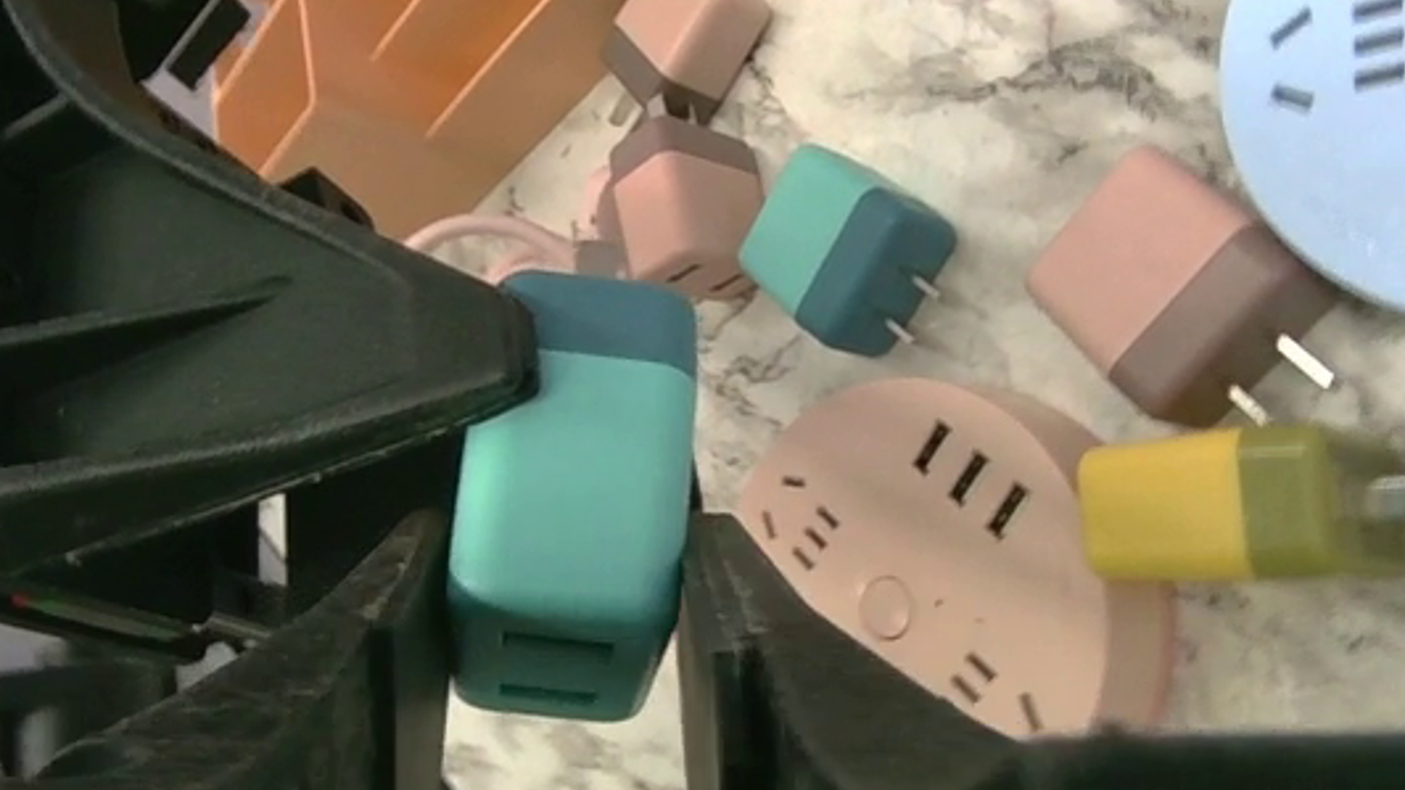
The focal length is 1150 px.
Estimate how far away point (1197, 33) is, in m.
0.253
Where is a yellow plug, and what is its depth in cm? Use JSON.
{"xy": [1255, 503], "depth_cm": 19.4}
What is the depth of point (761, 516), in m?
0.297
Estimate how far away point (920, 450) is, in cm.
26.3
